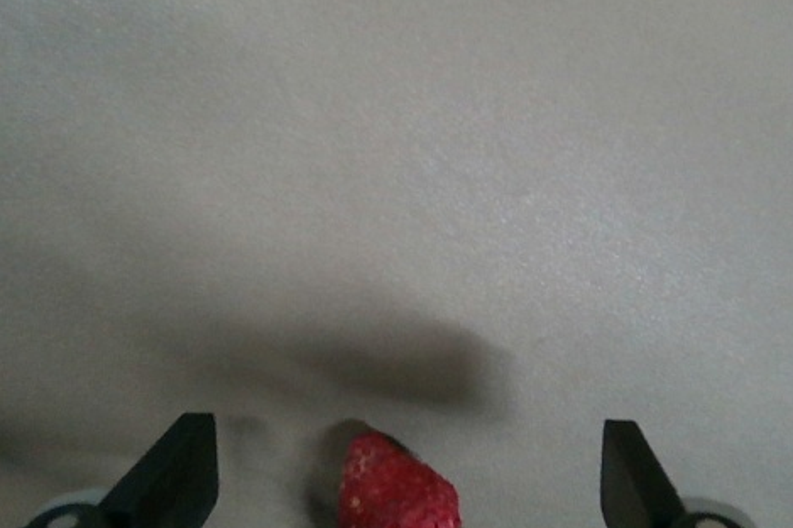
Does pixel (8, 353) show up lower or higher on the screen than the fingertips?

Higher.

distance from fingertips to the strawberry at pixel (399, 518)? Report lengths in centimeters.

1.8 centimeters.

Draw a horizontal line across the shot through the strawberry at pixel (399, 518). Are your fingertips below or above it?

Above.

